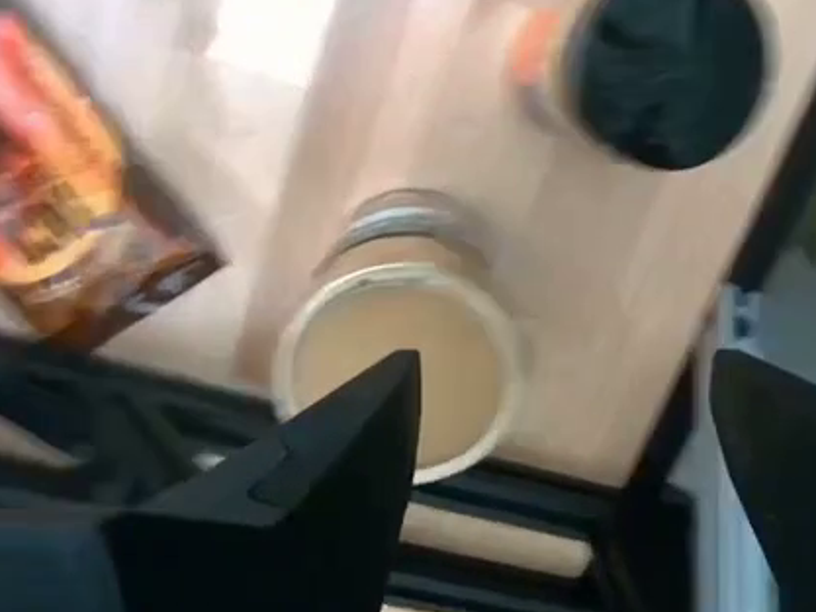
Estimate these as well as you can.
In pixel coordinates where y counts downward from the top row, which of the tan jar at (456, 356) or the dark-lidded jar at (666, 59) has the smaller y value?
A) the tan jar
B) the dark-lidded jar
B) the dark-lidded jar
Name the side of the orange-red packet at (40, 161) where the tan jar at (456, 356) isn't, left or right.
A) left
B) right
A) left
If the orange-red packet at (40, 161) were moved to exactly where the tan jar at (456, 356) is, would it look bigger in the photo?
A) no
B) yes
B) yes
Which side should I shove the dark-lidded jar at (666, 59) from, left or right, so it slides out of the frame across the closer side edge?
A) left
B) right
A) left
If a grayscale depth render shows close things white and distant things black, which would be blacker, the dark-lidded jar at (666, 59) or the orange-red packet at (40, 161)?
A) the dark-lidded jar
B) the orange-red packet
B) the orange-red packet
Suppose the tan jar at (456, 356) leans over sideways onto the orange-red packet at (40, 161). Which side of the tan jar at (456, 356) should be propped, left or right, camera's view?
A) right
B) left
B) left
